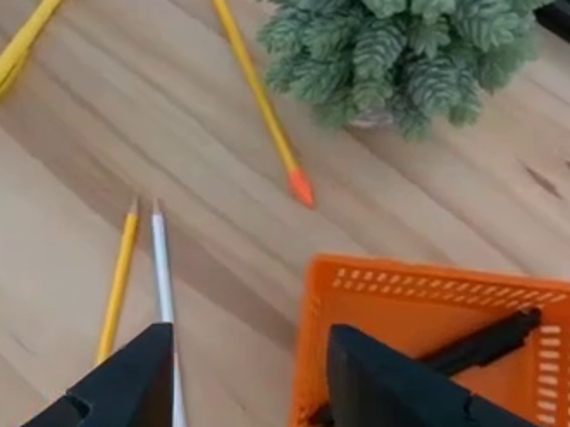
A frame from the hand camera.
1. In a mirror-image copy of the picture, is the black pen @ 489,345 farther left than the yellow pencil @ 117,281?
yes
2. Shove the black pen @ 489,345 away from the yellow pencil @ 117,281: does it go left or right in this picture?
right
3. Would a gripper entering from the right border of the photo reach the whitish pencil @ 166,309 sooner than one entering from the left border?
no
